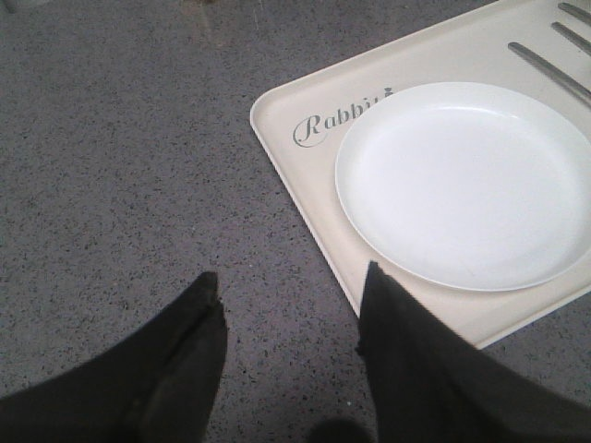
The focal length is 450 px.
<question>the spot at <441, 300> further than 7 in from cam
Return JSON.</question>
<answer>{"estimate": true}</answer>
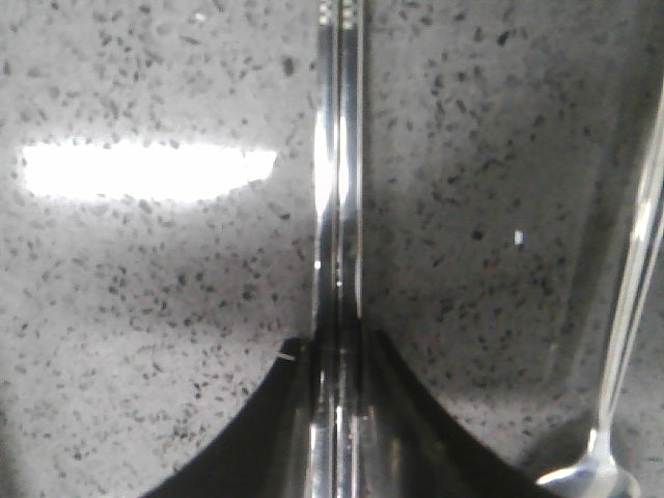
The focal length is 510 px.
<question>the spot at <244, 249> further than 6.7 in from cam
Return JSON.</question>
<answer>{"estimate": false}</answer>
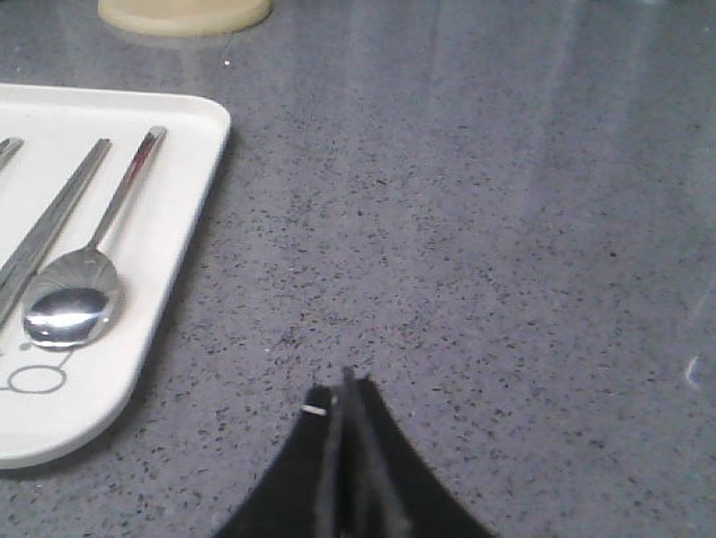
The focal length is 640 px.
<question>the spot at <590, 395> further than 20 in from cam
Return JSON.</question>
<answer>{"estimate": false}</answer>
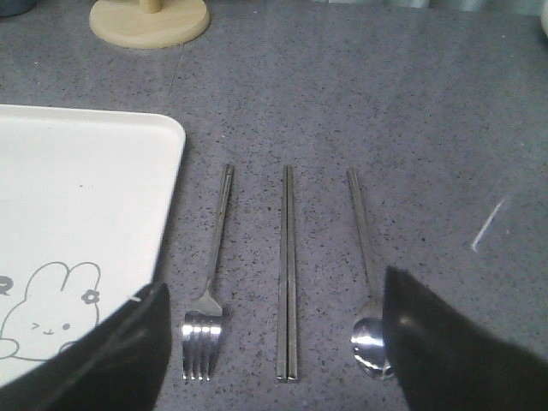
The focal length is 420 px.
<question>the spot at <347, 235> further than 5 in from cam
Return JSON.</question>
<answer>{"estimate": true}</answer>
